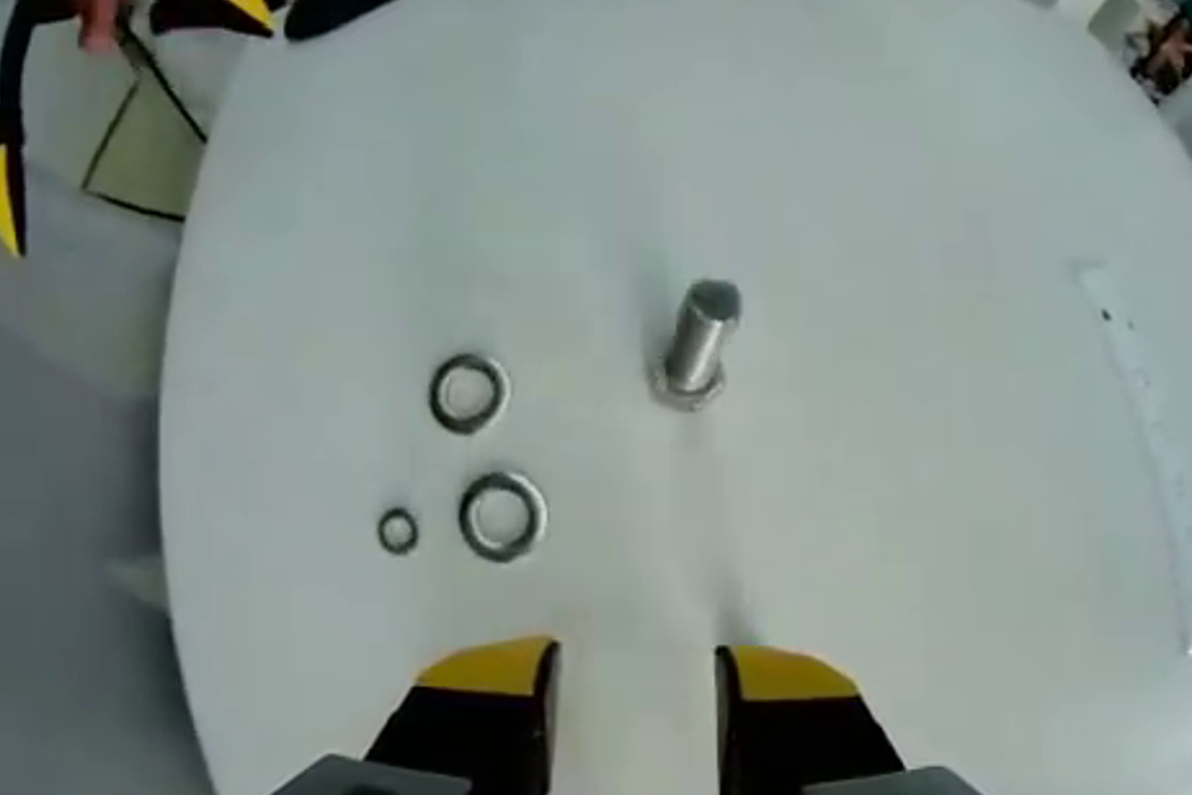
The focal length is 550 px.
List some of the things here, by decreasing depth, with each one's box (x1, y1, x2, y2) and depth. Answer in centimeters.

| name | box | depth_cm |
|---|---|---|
| metal ring | [459, 472, 547, 563] | 21.4 |
| metal ring | [377, 506, 418, 555] | 20.6 |
| metal bolt | [653, 279, 740, 410] | 20.3 |

